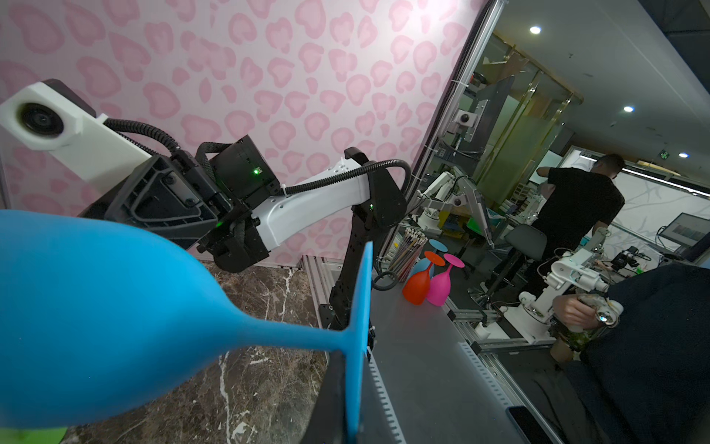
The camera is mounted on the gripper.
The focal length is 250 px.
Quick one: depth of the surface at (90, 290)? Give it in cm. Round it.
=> 8 centimetres
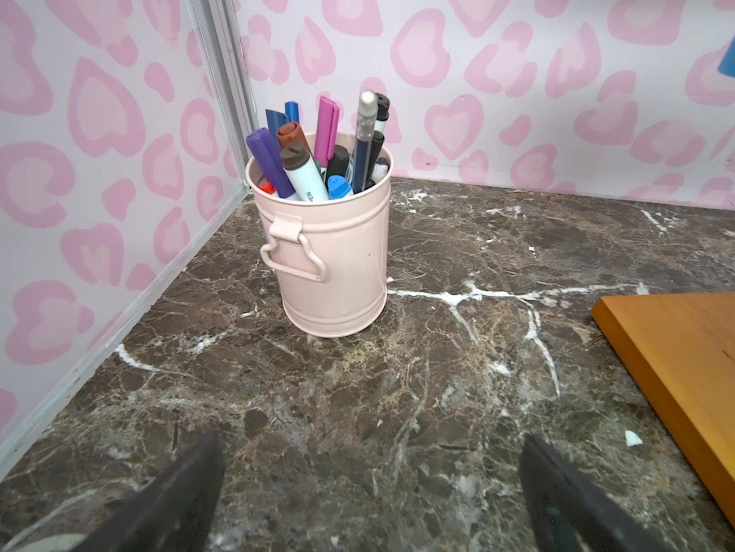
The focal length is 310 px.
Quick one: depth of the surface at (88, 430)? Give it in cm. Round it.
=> 20 centimetres
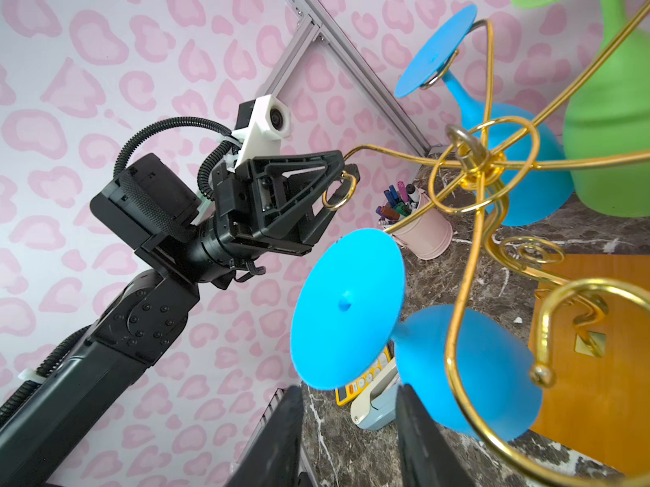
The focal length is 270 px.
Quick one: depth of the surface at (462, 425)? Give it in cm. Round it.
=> 17 centimetres
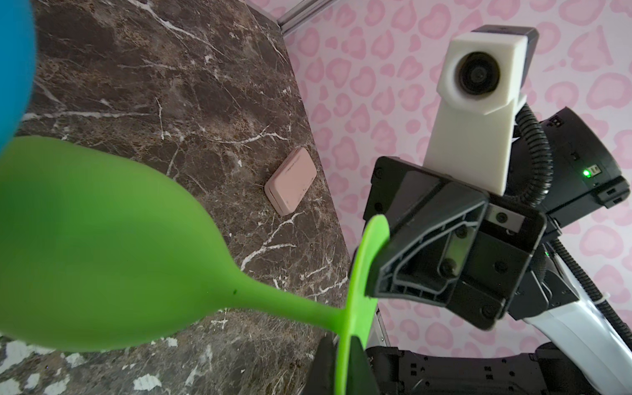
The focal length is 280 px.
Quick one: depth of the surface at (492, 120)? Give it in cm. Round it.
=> 14 centimetres
